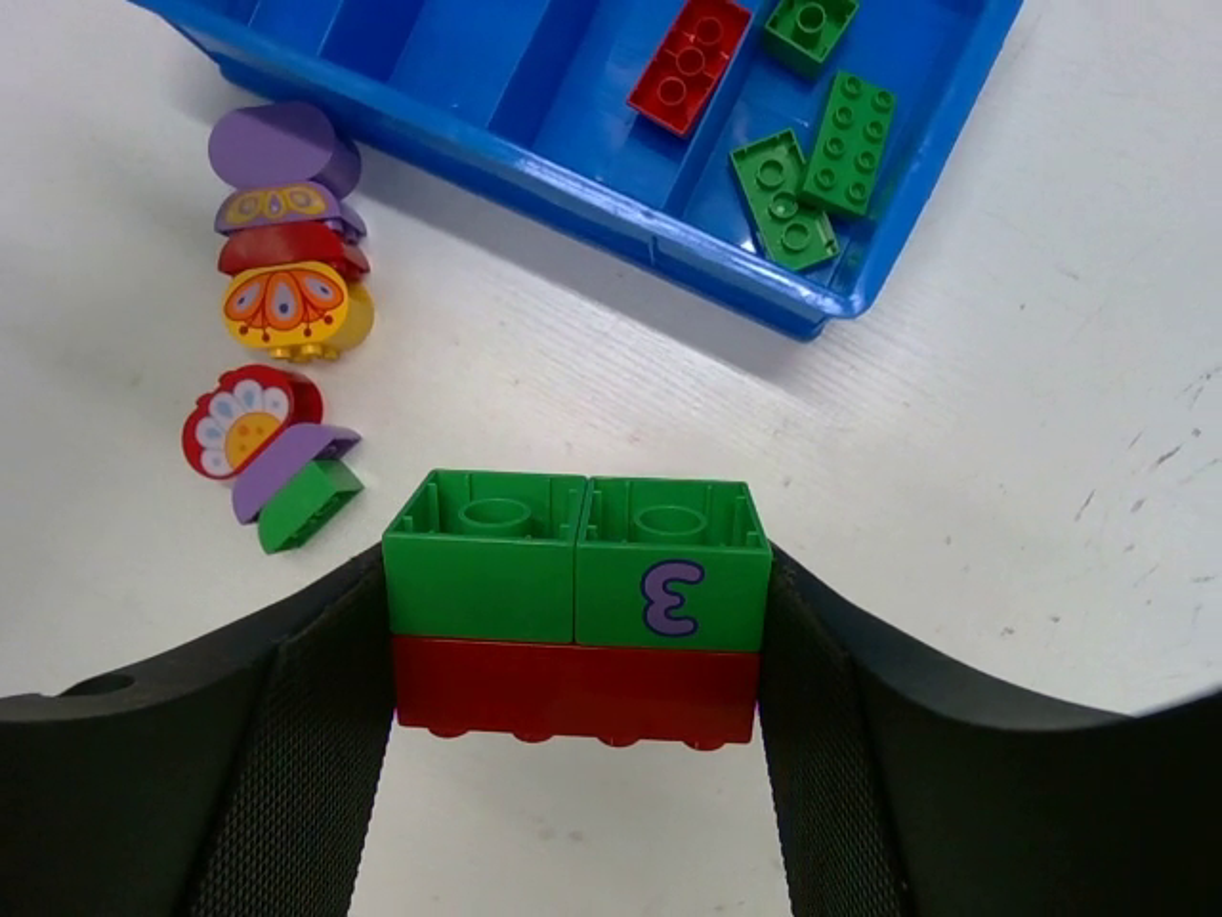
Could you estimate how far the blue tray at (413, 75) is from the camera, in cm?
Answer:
Looks like 37.5cm.
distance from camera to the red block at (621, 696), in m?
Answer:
I'd say 0.128m.
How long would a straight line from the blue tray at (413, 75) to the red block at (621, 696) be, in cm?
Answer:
They're about 35.7cm apart.
